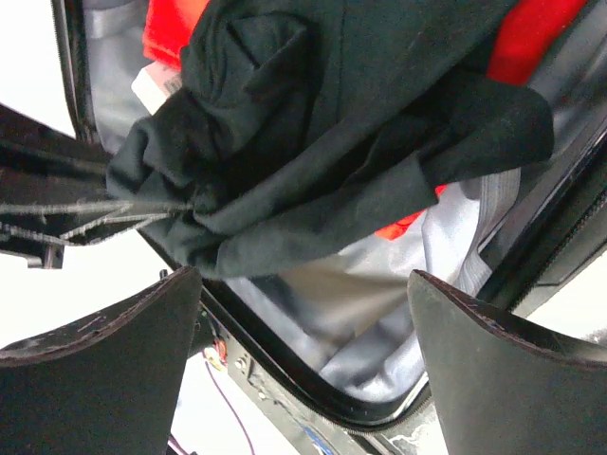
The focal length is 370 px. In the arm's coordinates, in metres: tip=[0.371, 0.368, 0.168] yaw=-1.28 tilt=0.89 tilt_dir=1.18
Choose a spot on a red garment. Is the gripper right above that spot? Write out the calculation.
Red garment: at (531, 39)
Where the gripper would land: (431, 215)
Gap right in the image ≈ 0.043 m
Gap up in the image ≈ 0.092 m
Image right, in the arm's axes = (cos(yaw), sin(yaw)) = (cos(-1.28), sin(-1.28)) = (0.287, -0.958)
Image up, in the arm's axes = (-sin(yaw), cos(yaw)) = (0.958, 0.287)
Move = gap right × image right + gap up × image up = 0.043 × (0.287, -0.958) + 0.092 × (0.958, 0.287) = (0.100, -0.015) m
Target = tip + move = (0.371, 0.368) + (0.100, -0.015) = (0.471, 0.353) m
Length of the move = √(0.100² + (-0.015)²) = 0.101 m
Lined up (within 0.02 m)? 0.101 ≥ 0.02, so no
